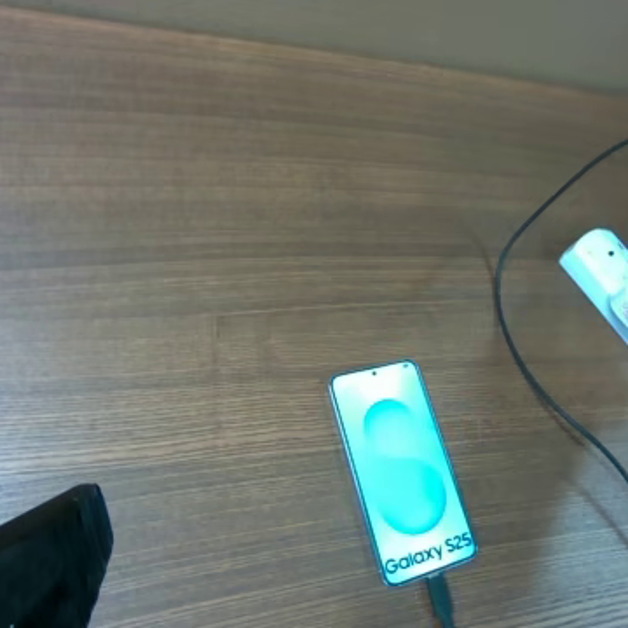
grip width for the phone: 7 centimeters
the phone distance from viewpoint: 38 centimeters
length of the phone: 15 centimeters
